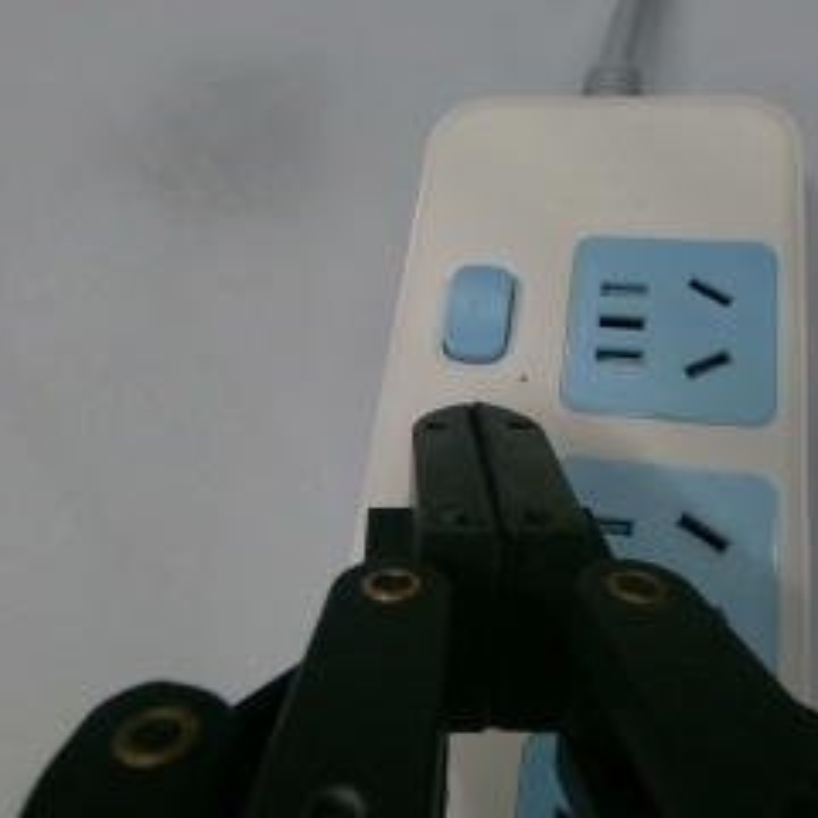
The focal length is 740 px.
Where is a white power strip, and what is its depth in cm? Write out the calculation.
Location: (625, 257)
Opposite edges: (386, 398), (802, 398)
Size in pixels = 802 - 386 = 416 px
Real size ≈ 6.8 cm
Distance = focal length × real size / size in pixels = 740 × 6.8 / 416 = 12.1 cm
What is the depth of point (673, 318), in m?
0.126
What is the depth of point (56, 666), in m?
0.155
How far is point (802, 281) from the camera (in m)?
0.125
